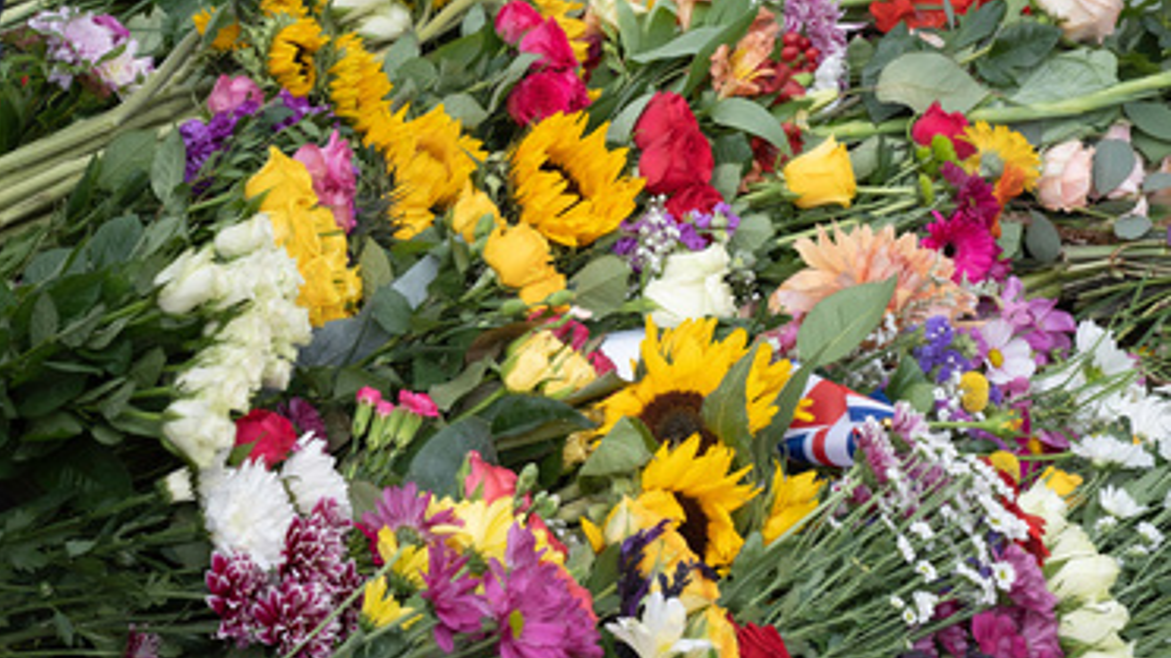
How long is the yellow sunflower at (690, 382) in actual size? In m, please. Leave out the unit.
0.14
